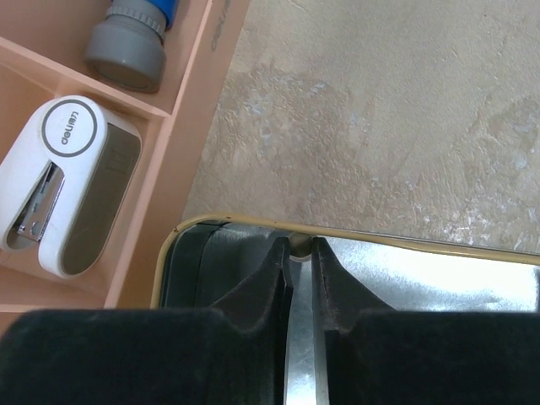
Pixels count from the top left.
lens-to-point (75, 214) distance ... 13.5 centimeters.
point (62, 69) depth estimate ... 12.9 centimeters.
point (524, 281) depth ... 16.1 centimeters.
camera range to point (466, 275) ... 16.4 centimeters.
